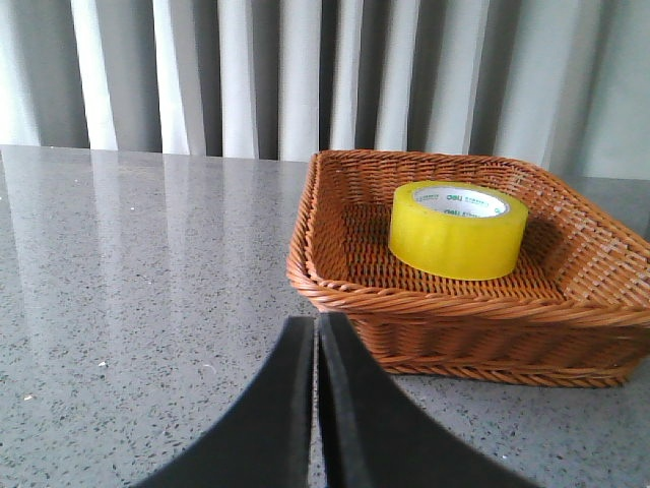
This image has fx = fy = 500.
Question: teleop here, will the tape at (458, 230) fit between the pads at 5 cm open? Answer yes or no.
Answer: no

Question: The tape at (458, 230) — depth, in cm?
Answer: roughly 39.5 cm

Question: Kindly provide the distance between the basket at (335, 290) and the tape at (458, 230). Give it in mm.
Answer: roughly 165 mm

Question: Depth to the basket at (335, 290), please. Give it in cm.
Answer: roughly 26.8 cm

